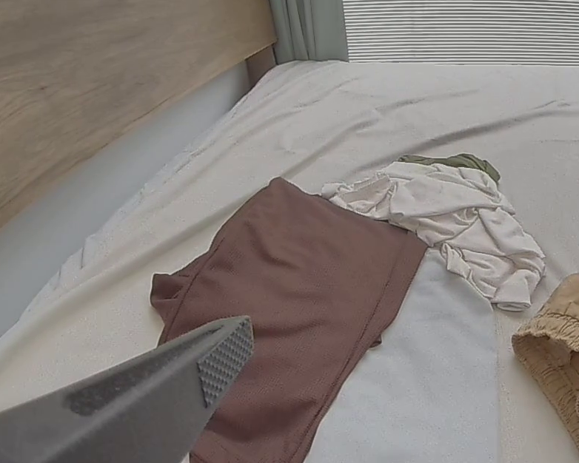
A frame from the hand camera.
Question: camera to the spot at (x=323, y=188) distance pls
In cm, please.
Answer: 58.9 centimetres.

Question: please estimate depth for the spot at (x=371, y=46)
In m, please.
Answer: 1.347 metres.

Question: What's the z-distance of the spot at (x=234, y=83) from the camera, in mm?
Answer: 1254 millimetres.

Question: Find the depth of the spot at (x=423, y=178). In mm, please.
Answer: 544 millimetres.

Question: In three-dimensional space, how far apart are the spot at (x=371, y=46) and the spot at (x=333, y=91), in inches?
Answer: 18.9 inches.

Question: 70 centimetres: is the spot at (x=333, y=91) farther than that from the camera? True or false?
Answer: True.

